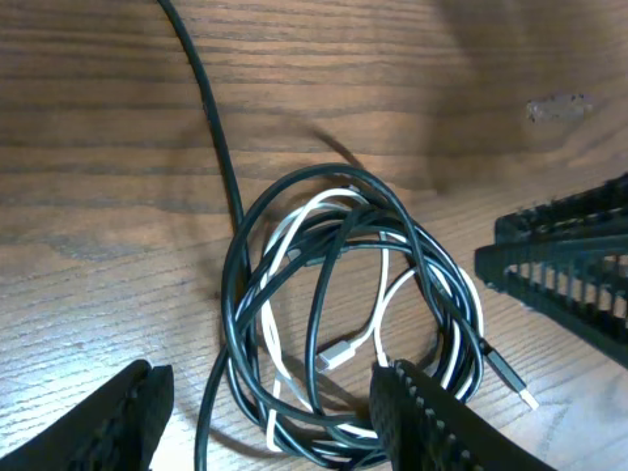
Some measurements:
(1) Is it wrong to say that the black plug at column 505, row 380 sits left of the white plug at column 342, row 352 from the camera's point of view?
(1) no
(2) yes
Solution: 2
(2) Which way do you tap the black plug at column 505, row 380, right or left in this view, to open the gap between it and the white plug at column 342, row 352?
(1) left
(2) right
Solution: 2
